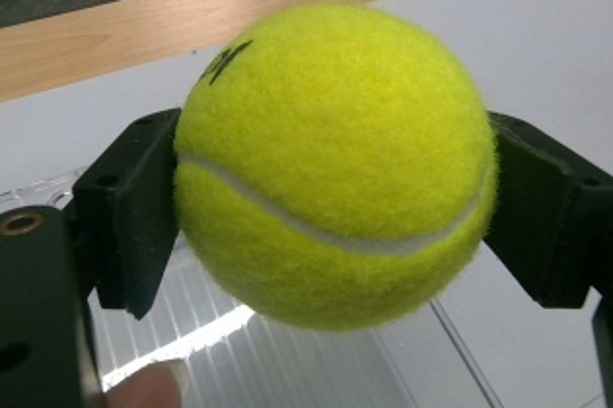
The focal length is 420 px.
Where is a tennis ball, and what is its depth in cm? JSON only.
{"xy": [335, 171], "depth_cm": 7.3}
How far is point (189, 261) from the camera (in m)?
0.224
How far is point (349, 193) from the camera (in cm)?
7.3
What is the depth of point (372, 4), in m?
0.351
